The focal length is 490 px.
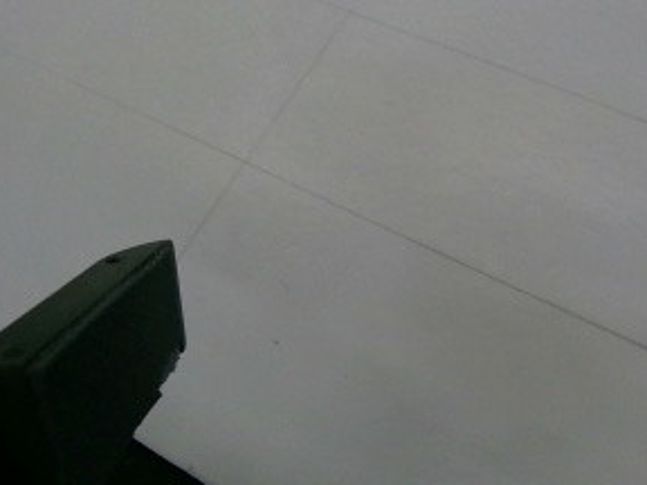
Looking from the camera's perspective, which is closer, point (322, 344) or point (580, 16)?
point (322, 344)

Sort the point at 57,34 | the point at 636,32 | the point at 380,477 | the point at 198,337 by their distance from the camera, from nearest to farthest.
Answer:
the point at 380,477, the point at 198,337, the point at 636,32, the point at 57,34

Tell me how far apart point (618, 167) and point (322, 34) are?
0.478 ft

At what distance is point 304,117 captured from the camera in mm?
216

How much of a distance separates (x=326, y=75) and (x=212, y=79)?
5.3cm

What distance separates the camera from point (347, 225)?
0.20 m

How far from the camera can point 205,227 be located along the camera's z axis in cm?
20.3

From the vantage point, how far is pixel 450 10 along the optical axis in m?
0.23

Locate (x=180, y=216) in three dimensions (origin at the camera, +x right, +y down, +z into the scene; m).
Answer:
(-0.058, -0.011, 0.207)

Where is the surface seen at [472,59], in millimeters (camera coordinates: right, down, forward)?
(69, -84, 216)

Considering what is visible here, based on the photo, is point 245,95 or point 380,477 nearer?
point 380,477

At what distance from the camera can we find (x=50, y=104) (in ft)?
0.77

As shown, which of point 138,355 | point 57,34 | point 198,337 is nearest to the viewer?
point 138,355

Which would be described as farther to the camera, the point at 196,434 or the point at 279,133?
the point at 279,133

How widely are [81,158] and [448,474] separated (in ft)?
0.64

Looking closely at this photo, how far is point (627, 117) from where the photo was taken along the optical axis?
19.6 cm

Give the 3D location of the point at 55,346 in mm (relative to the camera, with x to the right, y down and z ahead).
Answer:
(-32, 13, 62)

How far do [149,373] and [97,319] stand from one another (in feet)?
0.05

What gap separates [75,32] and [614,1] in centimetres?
26.3

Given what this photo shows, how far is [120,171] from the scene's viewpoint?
0.22 meters

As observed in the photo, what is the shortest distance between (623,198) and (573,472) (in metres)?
0.11

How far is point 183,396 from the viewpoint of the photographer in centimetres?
18.1

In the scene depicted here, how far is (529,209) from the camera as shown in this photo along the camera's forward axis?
0.617 ft
